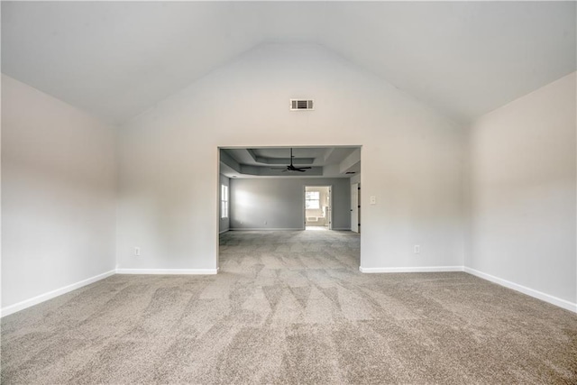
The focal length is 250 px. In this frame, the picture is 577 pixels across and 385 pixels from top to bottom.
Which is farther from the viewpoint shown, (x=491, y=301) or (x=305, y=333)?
(x=491, y=301)

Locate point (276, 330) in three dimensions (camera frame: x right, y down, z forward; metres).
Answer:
(-0.10, 1.16, 2.13)

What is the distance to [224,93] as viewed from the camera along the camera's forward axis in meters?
3.89

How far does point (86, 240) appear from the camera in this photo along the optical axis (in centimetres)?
332

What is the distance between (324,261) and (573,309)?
10.0ft

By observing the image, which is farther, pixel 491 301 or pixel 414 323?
pixel 491 301

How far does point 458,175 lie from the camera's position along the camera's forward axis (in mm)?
3918

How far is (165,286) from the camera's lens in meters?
3.29

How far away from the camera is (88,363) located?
5.56ft

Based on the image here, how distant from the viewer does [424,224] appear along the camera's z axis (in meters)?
3.90

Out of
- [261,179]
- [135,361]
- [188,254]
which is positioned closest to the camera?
[135,361]

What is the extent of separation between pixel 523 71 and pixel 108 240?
5532 millimetres

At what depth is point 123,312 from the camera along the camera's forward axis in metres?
2.50

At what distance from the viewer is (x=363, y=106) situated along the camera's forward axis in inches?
154

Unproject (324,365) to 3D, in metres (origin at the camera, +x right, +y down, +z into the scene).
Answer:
(0.23, 1.14, 1.67)

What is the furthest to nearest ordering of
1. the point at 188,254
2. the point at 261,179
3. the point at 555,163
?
the point at 261,179, the point at 188,254, the point at 555,163

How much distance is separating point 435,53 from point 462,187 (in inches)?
81.9

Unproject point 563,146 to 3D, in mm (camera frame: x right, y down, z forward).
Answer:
(2764, -463, 2557)

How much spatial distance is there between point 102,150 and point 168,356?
10.2ft

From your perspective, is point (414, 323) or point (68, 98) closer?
point (414, 323)

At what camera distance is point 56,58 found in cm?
242

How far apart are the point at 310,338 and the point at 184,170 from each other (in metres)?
2.97

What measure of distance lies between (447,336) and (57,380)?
2710 millimetres
